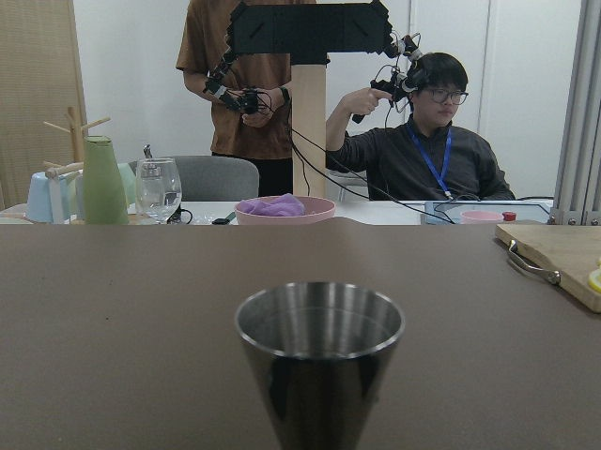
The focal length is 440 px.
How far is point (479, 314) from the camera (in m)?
0.378
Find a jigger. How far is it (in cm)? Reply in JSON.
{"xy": [320, 341], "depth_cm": 14.5}
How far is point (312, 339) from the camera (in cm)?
14.5
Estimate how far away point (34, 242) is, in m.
0.596
